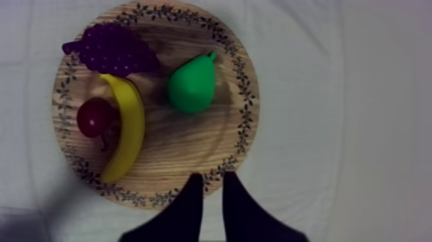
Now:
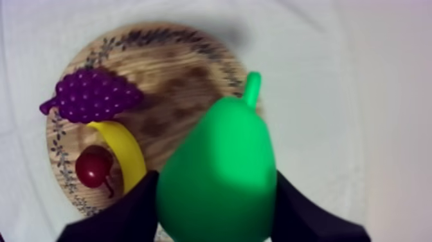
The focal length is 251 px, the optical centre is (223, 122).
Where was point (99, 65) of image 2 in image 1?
[127, 26]
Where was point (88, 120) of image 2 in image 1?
[105, 71]
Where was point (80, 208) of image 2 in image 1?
[67, 155]
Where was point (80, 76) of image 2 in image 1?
[111, 28]
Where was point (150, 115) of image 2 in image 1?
[159, 84]
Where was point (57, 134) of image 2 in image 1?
[67, 77]
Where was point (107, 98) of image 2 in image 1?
[129, 55]
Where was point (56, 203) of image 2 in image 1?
[44, 145]
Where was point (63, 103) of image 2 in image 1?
[88, 48]
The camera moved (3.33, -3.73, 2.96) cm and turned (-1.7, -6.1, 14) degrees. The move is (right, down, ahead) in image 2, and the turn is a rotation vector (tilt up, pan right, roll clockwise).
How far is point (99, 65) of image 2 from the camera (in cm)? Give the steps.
In image 1: (127, 26)
Lens distortion: too large to triangulate
Depth: about 30.0 cm
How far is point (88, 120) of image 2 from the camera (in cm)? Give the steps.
In image 1: (105, 71)
Lens distortion: too large to triangulate
Depth: about 27.4 cm
